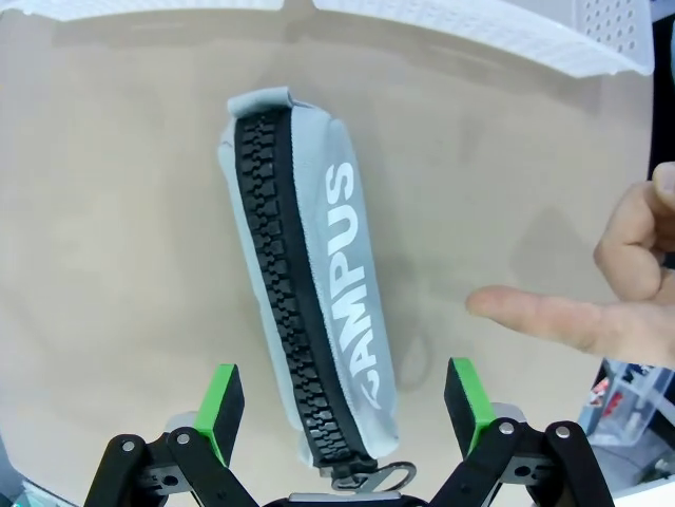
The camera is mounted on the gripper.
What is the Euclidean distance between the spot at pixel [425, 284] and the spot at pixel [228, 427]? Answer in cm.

16.8 cm

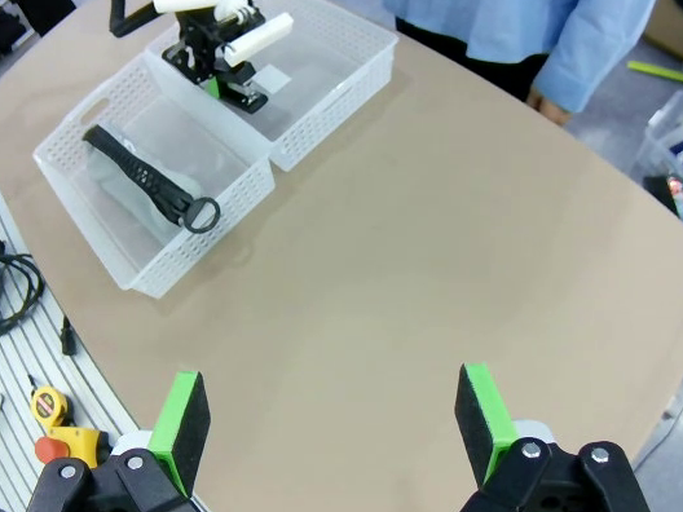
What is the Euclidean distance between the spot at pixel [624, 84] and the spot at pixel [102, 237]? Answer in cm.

198.2 cm

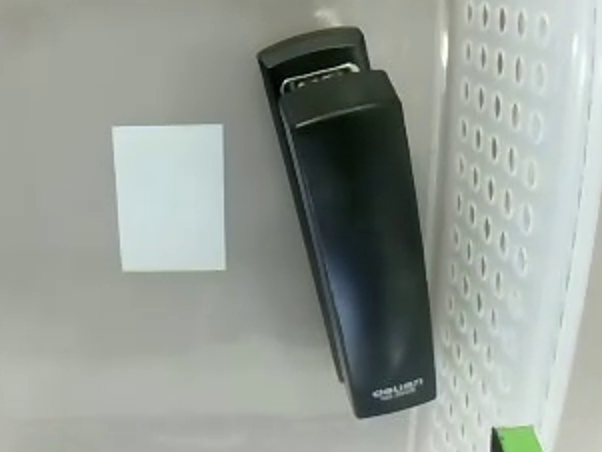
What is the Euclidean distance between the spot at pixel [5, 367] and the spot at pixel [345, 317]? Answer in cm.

13.1 cm

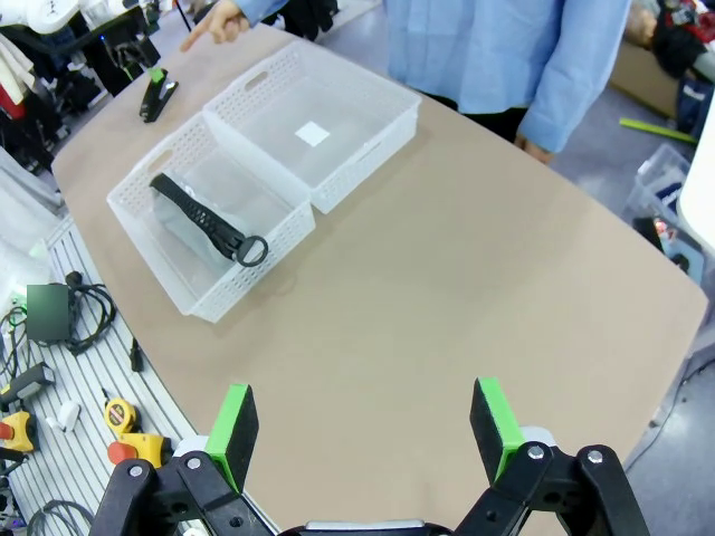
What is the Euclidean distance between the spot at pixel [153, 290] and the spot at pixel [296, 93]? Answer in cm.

42.1 cm

